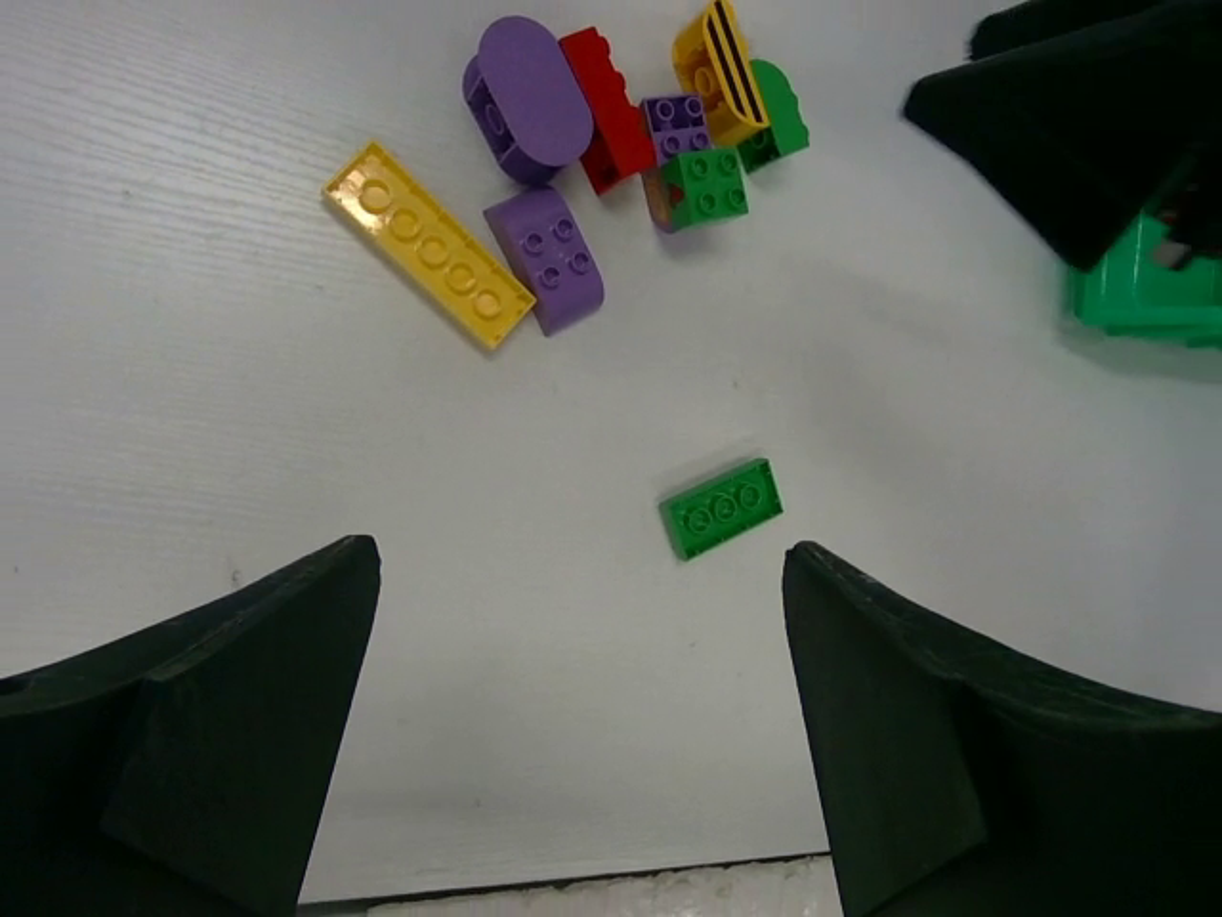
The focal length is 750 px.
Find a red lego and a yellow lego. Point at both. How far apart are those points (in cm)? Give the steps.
Red lego: at (621, 148), depth ≈ 32.7 cm
Yellow lego: at (379, 195), depth ≈ 31.0 cm
Offset across the image ≈ 10.5 cm
Depth offset = 32.7 − 31.0 = 1.7 cm
Total distance = √(offset across the image² + depth offset²) = √(10.5² + 1.7²) = 10.6 cm
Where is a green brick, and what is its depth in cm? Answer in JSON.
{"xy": [711, 514], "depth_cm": 37.6}
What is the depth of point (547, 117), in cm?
31.3
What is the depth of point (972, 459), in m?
0.461
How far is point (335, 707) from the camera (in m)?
0.128
